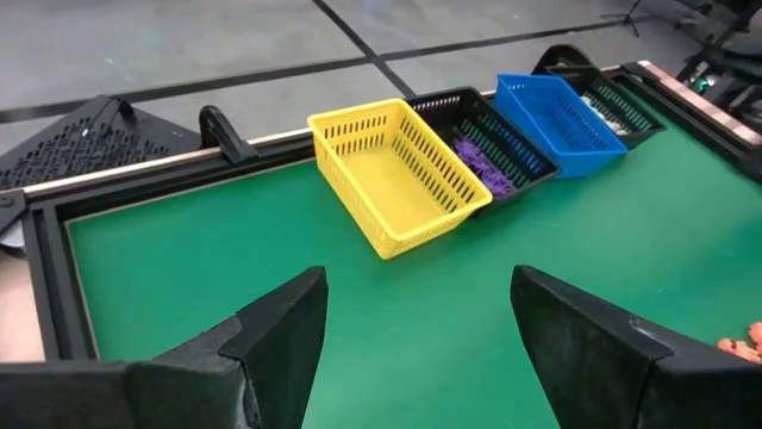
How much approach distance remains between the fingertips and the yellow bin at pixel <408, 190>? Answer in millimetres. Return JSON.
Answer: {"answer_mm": 277}
